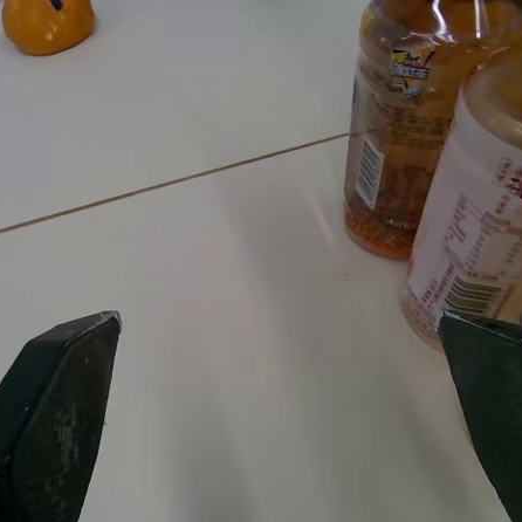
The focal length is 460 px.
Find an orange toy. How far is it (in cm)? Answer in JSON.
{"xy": [42, 26], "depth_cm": 40.7}
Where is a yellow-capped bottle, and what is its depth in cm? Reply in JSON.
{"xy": [421, 46], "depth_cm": 16.5}
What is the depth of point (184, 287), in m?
0.246
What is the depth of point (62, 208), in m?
0.291
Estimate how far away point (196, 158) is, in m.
0.312
